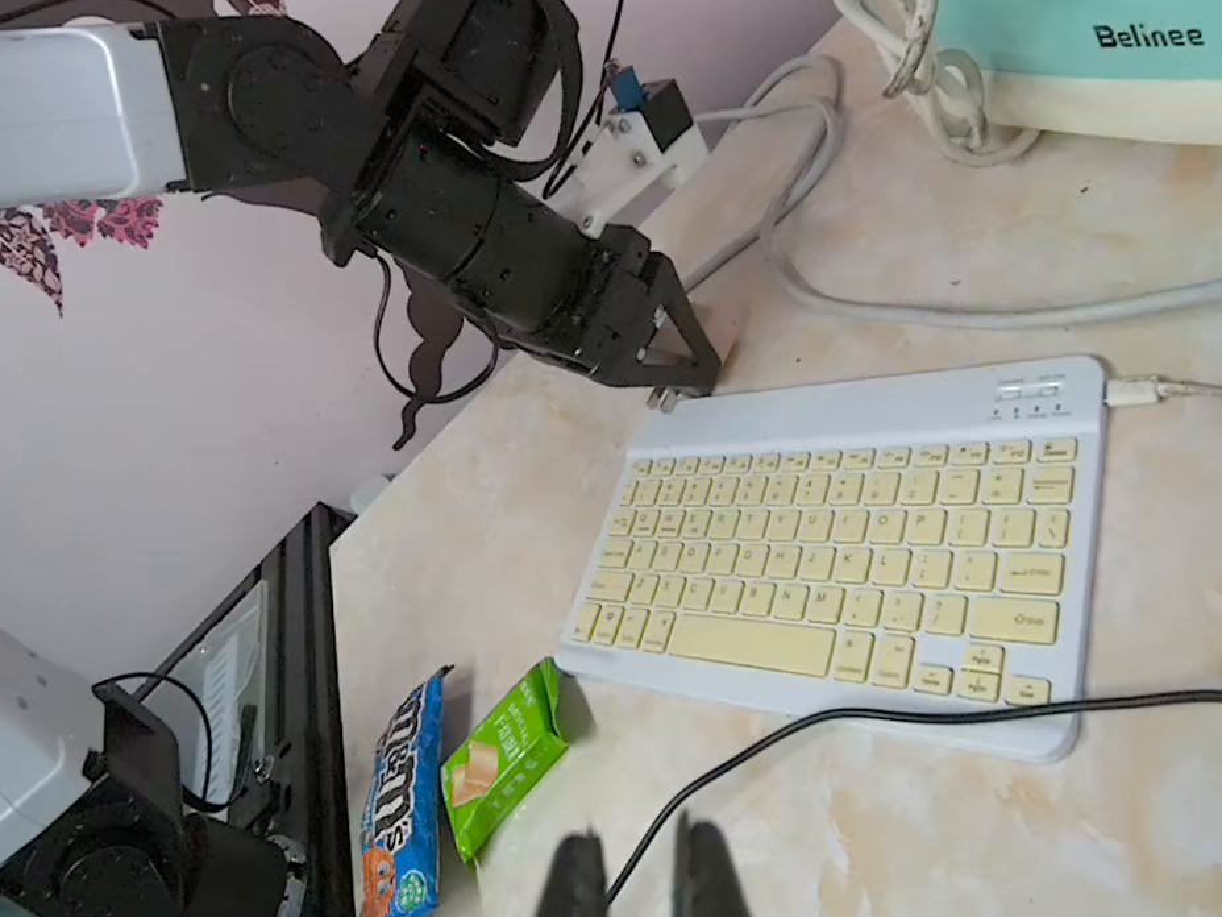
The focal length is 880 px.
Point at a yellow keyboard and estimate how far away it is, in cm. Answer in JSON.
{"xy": [860, 560], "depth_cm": 37.3}
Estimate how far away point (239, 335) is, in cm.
66.5
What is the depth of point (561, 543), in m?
0.515
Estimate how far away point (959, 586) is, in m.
0.339
